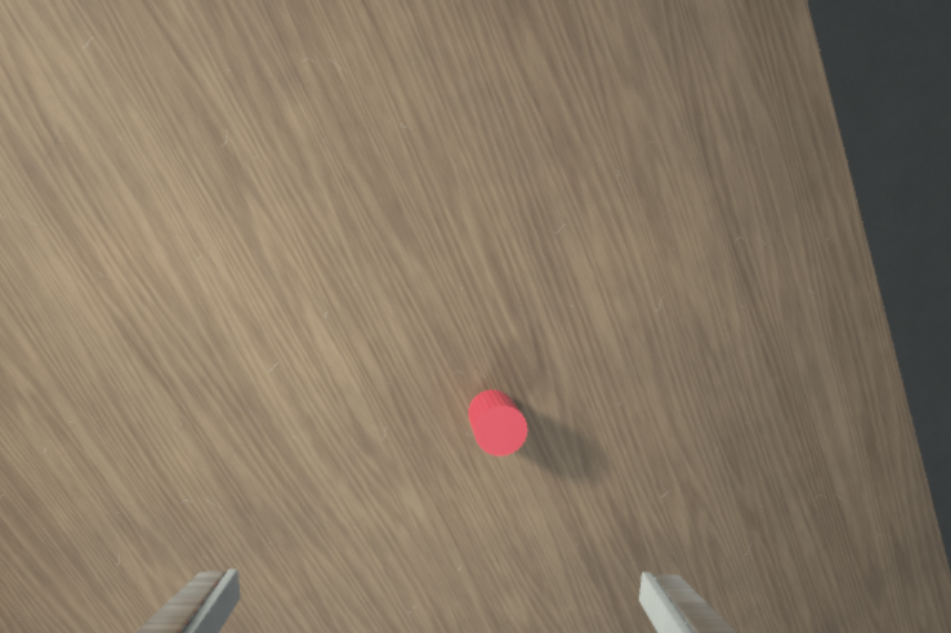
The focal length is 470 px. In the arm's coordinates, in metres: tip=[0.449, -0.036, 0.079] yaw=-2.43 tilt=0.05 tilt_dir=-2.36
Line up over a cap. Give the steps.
Cap: pixel (497, 423)
Spot straight below the gripper: (428, 401)
Offset right in the image ≈ 0.031 m
Offset up in the image ≈ -0.002 m
Image right, in the arm's axes = (cos(yaw), sin(yaw)) = (cos(-2.43), sin(-2.43)) = (-0.757, -0.653)
Image up, in the arm's axes = (-sin(yaw), cos(yaw)) = (0.653, -0.757)
Move = offset right × image right + offset up × image up = 0.031 × (-0.757, -0.653) + (-0.002) × (0.653, -0.757) = (-0.025, -0.019) m
Goal = tip + move = (0.449, -0.036) + (-0.025, -0.019) = (0.424, -0.055) m
Distance to move = √((-0.025)² + (-0.019)²) = 0.031 m
Lined up to begin with (within 0.02 m)? 0.031 ≥ 0.02, so no
